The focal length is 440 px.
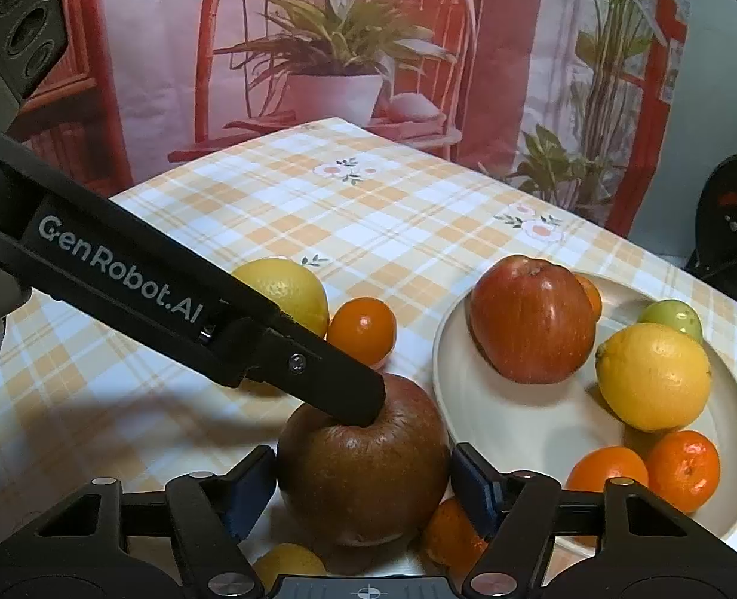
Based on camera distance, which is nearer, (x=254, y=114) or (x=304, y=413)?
(x=304, y=413)

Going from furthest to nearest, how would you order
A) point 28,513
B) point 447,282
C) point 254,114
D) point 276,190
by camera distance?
point 254,114 → point 276,190 → point 447,282 → point 28,513

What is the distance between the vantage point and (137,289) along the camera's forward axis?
2.77 inches

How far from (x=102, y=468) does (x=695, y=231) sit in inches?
62.02

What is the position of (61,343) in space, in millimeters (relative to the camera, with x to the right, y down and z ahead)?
(-199, 23, 238)

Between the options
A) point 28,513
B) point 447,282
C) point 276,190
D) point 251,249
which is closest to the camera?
point 28,513

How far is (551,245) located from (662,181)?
3.827ft

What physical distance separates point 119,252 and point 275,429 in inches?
5.95

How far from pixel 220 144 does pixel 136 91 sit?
156mm

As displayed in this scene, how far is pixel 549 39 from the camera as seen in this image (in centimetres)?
61.6

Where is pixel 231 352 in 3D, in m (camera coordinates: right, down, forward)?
(-0.027, 0.010, 0.083)

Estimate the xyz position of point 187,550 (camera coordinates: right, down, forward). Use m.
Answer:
(-0.030, 0.040, 0.060)

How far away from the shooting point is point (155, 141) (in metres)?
0.575

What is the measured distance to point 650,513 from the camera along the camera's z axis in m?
0.067

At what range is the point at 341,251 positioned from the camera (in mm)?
323

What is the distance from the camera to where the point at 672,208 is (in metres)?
1.214

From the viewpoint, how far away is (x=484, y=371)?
0.744 feet

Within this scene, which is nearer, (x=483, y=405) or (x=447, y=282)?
(x=483, y=405)

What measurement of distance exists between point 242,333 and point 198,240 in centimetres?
27.5

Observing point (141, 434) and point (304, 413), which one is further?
point (141, 434)

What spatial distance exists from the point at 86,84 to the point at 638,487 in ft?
2.284

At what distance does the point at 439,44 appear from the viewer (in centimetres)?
59.5

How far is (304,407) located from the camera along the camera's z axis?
0.432 feet
